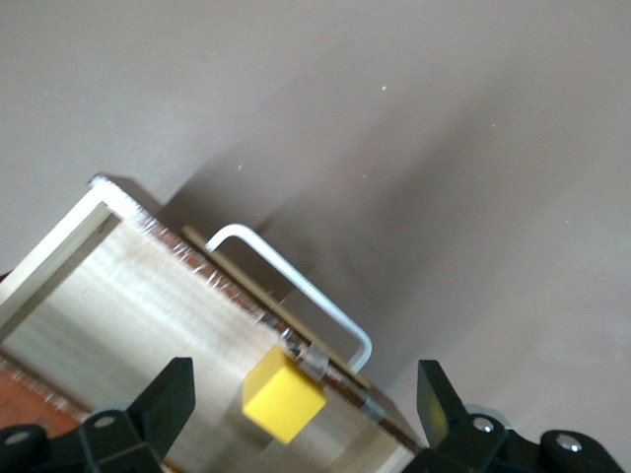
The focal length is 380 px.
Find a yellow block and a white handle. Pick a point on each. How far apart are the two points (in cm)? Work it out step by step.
Yellow block: at (283, 398), depth ≈ 30.0 cm
White handle: at (238, 231), depth ≈ 29.4 cm
Difference across the image ≈ 13.6 cm
Depth difference = 30.0 − 29.4 = 0.6 cm
Distance = √(difference across the image² + depth difference²) = √(13.6² + 0.6²) = 13.6 cm
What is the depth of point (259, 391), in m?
0.299
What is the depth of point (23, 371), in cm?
22.9
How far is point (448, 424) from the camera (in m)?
0.113
